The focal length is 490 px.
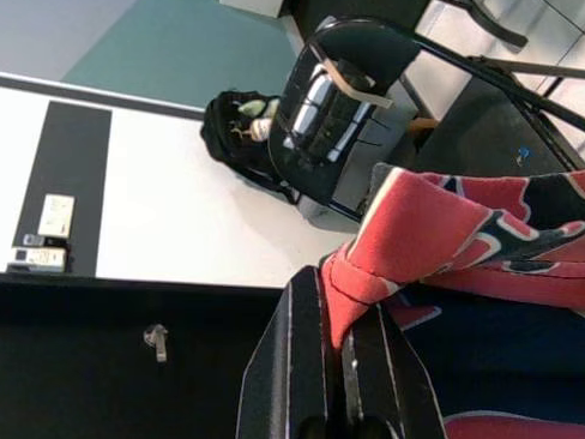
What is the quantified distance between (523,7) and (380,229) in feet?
4.37

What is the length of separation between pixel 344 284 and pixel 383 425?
0.84 inches

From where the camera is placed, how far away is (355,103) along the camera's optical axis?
33.45 inches

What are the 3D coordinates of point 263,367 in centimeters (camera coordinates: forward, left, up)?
(7.5, 0.5, -2.3)

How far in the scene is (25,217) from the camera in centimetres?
125.0

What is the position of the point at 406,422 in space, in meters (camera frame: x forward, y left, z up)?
(0.064, -0.015, -0.027)

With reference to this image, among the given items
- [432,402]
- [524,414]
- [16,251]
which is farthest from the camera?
[16,251]

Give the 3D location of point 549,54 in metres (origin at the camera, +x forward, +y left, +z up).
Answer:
(1.088, -0.580, 0.373)

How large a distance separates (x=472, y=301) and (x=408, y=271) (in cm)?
3.0

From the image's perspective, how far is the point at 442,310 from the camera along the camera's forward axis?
0.317ft

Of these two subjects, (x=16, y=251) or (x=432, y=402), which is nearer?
(x=432, y=402)

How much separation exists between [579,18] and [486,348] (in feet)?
3.90

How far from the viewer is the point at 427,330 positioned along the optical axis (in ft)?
0.32

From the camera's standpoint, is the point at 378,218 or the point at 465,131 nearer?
the point at 378,218

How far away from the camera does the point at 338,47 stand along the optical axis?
0.86 m

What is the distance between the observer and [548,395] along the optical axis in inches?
3.94

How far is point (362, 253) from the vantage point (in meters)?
0.07

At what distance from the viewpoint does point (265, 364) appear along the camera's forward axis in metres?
0.07

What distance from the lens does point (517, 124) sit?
0.80 metres

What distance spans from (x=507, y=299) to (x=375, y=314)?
0.124 feet

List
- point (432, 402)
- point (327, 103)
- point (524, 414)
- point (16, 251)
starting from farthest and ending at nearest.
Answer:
point (16, 251)
point (327, 103)
point (524, 414)
point (432, 402)

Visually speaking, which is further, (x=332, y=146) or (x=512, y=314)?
(x=332, y=146)

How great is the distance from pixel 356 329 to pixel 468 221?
23mm
